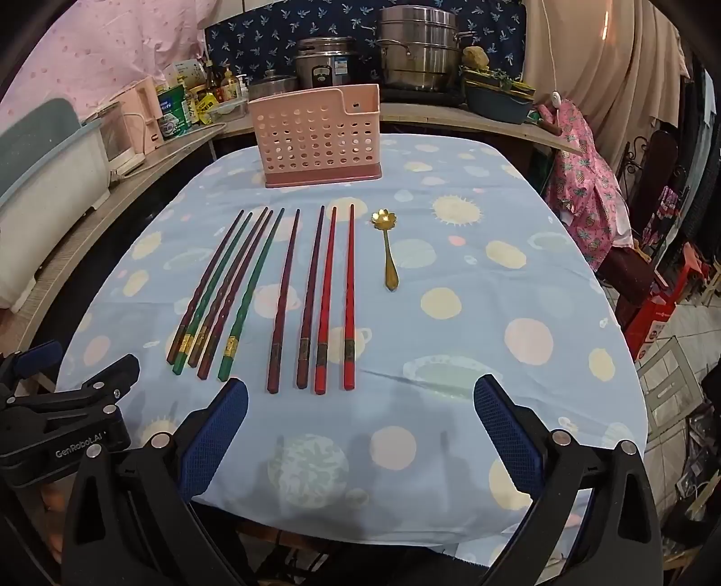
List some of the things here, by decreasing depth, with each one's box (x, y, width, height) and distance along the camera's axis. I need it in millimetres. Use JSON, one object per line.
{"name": "pink plastic basket", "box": [249, 84, 133, 104], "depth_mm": 340}
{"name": "gold spoon", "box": [372, 209, 27, 83], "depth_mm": 311}
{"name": "dark brown chopstick", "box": [188, 207, 80, 161], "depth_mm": 245}
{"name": "dark brown chopstick", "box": [166, 210, 78, 155], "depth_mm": 237}
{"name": "dark brown chopstick", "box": [197, 210, 77, 170], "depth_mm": 226}
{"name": "green chopstick", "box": [172, 212, 81, 163], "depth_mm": 214}
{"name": "red chopstick", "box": [343, 204, 12, 186], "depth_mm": 209}
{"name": "green chopstick", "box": [218, 208, 66, 174], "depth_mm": 208}
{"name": "red chopstick", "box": [267, 209, 33, 185], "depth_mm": 197}
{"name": "red chopstick", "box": [296, 206, 28, 183], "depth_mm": 195}
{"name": "red chopstick", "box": [314, 207, 23, 188], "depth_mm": 194}

